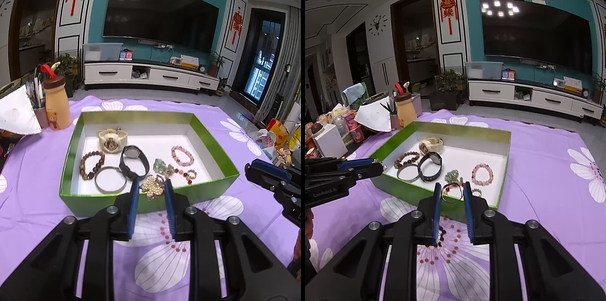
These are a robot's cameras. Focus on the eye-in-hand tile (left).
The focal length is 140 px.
| the gold flower brooch at (x=151, y=189)/the green box at (x=69, y=153) farther from lens | The green box |
| the spot at (x=237, y=81) vs the spot at (x=134, y=165) farther | The spot at (x=237, y=81) |
| the spot at (x=155, y=169) z-depth | 0.288 m |
